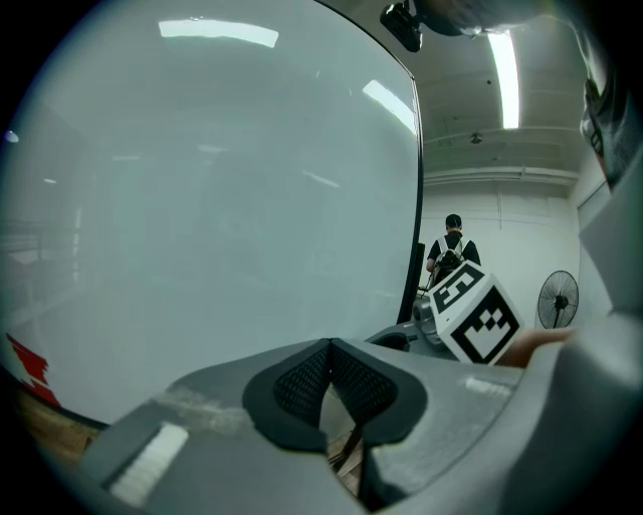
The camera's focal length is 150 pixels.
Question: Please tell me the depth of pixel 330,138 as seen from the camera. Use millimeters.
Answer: 159 millimeters.

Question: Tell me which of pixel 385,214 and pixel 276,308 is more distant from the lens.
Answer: Pixel 385,214.

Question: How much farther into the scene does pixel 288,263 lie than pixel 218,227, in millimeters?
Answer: 40 millimeters.

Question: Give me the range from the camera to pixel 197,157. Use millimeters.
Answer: 93 millimeters.

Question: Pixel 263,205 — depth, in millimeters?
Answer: 134 millimeters.

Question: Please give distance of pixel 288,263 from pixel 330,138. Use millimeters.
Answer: 161 millimeters.

